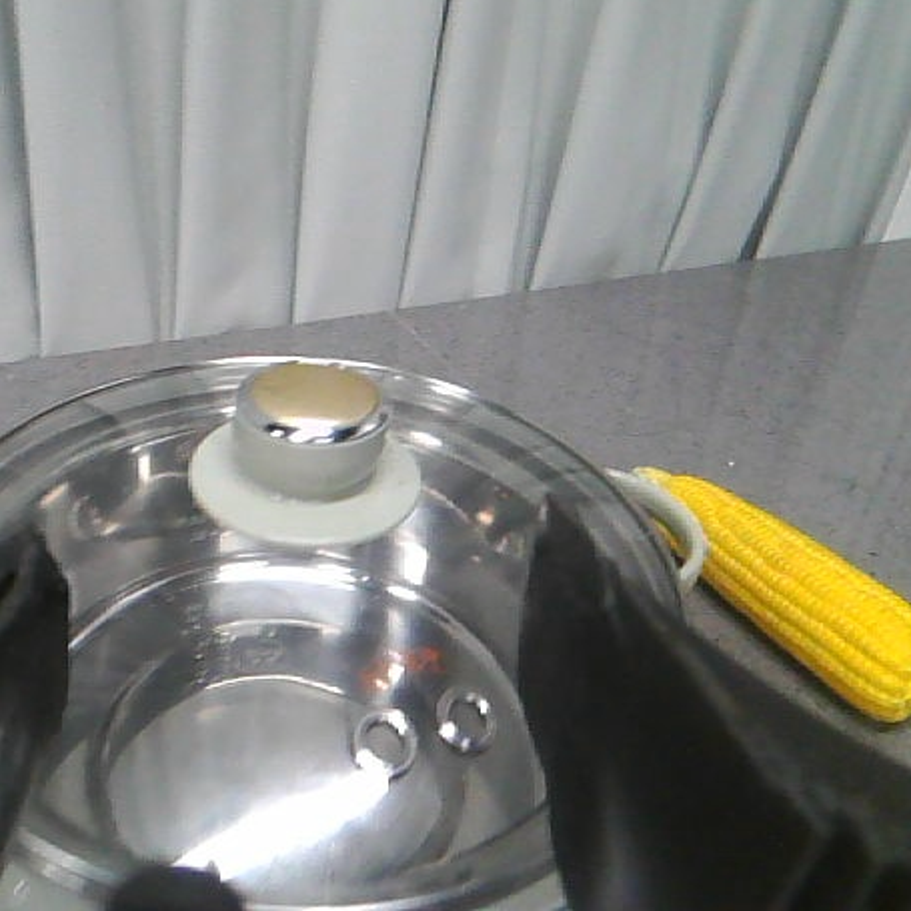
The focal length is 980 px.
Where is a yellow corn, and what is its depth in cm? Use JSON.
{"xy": [823, 609], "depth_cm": 45.1}
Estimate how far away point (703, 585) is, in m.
0.520
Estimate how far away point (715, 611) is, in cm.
50.3
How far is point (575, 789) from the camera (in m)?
0.095
